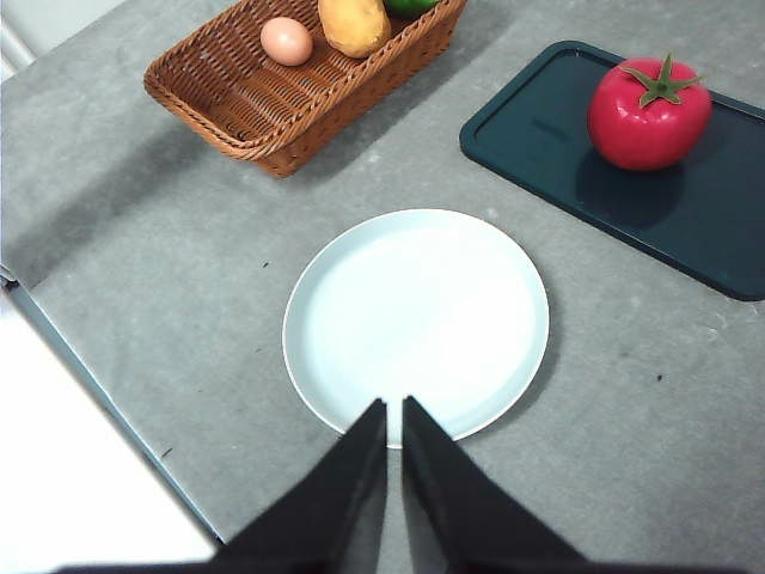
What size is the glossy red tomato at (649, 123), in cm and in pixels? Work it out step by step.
Real size ≈ 7.8 cm
Edge pixels: (649, 57), (649, 170)
Size in the image = 170 - 57 = 113 px
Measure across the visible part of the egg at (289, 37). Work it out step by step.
Real size ≈ 4.4 cm
Edge pixels: (270, 57), (302, 25)
Size in the image = √((302 - 270)² + (57 - 25)²) = 45 px
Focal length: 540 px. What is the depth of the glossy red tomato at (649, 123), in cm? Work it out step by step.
Depth = focal length · real size / size in the image = 540 · 7.8 / 113 = 37.3 cm
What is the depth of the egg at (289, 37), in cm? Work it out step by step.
Depth = focal length · real size / size in the image = 540 · 4.4 / 45 = 52.8 cm
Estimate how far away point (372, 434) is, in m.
0.101
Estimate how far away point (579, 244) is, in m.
0.399
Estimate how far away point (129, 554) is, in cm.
34.6
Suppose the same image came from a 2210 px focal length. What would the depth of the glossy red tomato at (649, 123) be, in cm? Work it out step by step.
Depth = focal length · real size / size in the image = 2210 · 7.8 / 113 = 152.5 cm
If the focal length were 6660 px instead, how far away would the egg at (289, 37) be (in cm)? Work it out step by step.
Depth = focal length · real size / size in the image = 6660 · 4.4 / 45 = 651.2 cm
